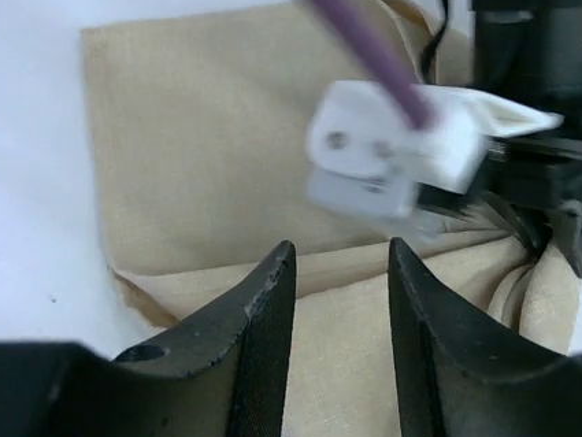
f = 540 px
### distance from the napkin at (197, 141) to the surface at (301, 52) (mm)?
81 mm.

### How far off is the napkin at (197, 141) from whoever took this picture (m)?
0.292 m.

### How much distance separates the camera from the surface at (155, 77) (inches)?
11.8 in.

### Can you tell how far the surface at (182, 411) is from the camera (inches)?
2.1 in.

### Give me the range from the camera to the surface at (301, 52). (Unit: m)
0.310 m.

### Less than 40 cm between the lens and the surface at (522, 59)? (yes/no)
Yes.

